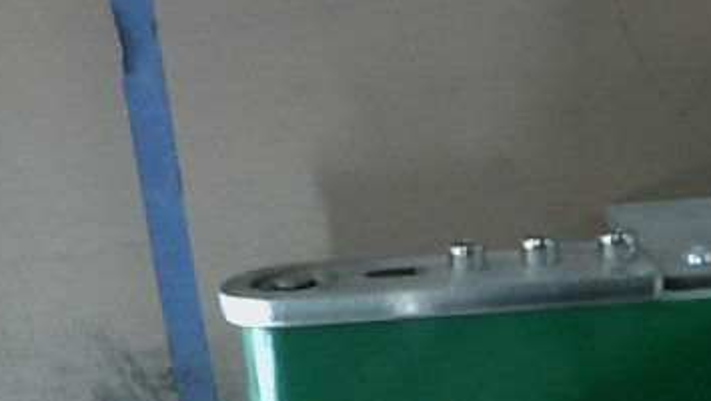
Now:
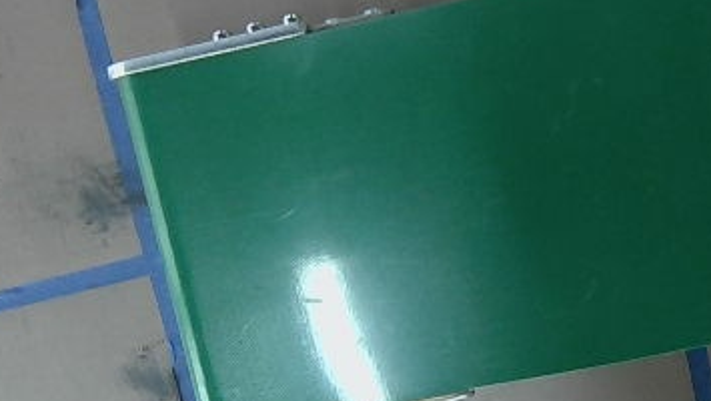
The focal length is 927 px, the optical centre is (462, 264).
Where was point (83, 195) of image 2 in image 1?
[100, 397]
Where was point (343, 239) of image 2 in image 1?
out of view
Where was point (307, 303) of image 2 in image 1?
out of view
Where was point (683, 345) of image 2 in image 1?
out of view
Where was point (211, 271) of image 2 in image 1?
out of view
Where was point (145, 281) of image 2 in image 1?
out of view
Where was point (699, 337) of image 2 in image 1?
out of view
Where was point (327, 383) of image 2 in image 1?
out of view
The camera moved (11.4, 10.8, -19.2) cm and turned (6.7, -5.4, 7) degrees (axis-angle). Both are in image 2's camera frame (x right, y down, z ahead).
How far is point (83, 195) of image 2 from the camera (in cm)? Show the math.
In image 1: (100, 397)
Lens distortion: small
Without the rotation = (100, 397) rotated by (-6.7, 5.4, -7) degrees = (214, 542)
Parallax in y = 542 - 195 = 347 px
Pixels from centre = 542 - 264 = 278 px
Depth = (focal length * move down - pixels from centre * move ahead) / parallax = (927 * 10.8 - 278 * (-19.2)) / 347 = (10011.6 - (-5337.6)) / 347 = 15349.2 / 347 = 44.2 cm
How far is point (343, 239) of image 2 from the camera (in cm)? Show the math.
In image 1: out of view, so can't triangulate
Estimated depth ~ 36.4 cm
